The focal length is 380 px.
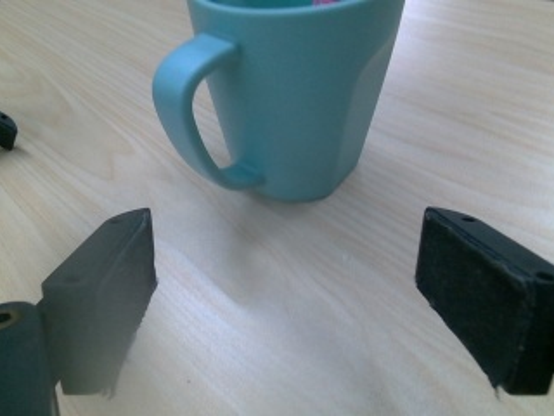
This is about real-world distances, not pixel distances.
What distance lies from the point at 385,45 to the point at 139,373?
15.8 centimetres

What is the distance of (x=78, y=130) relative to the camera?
9.78 inches

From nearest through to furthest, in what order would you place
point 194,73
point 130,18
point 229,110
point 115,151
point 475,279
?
point 475,279, point 194,73, point 229,110, point 115,151, point 130,18

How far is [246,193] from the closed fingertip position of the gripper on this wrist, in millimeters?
94

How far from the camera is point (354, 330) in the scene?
15.4cm

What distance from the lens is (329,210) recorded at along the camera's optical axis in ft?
0.639

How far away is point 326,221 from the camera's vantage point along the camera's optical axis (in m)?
0.190

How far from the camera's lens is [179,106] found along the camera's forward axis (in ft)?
0.396

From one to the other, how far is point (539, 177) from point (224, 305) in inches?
6.88

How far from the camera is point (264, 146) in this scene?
16.6cm

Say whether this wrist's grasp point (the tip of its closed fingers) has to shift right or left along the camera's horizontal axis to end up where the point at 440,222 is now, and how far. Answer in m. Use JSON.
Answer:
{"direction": "right", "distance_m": 0.037}

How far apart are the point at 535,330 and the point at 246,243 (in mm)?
129

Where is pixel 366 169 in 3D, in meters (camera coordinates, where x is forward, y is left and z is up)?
(0.213, -0.049, 0.022)

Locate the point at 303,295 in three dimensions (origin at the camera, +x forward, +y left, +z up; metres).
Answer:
(0.165, -0.011, -0.038)

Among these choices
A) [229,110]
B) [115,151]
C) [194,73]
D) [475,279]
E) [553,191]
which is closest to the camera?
[475,279]

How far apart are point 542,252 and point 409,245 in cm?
5.7

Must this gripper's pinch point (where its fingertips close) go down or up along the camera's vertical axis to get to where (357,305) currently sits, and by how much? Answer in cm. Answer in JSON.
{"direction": "down", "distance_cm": 3.5}

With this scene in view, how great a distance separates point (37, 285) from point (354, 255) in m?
0.151

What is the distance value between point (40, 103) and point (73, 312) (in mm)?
274

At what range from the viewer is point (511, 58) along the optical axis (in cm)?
27.9

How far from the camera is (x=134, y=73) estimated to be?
0.293 metres

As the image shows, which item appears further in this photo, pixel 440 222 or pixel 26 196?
pixel 26 196

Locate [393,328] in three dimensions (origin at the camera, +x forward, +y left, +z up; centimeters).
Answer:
(15.4, -4.7, -4.8)

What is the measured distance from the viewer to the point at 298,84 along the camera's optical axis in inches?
5.37

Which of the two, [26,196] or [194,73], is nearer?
[194,73]

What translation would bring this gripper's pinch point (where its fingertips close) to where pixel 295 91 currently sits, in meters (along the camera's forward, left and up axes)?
(0.026, -0.005, 0.049)

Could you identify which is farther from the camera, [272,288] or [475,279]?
[272,288]
